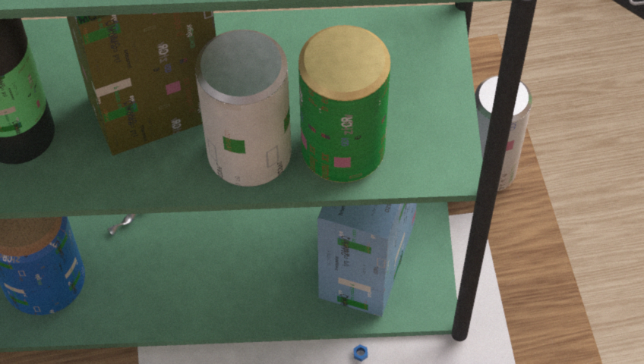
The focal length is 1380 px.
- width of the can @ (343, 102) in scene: 0.06m
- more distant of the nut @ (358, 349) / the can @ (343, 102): the nut
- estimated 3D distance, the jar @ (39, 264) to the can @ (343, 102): 0.37m
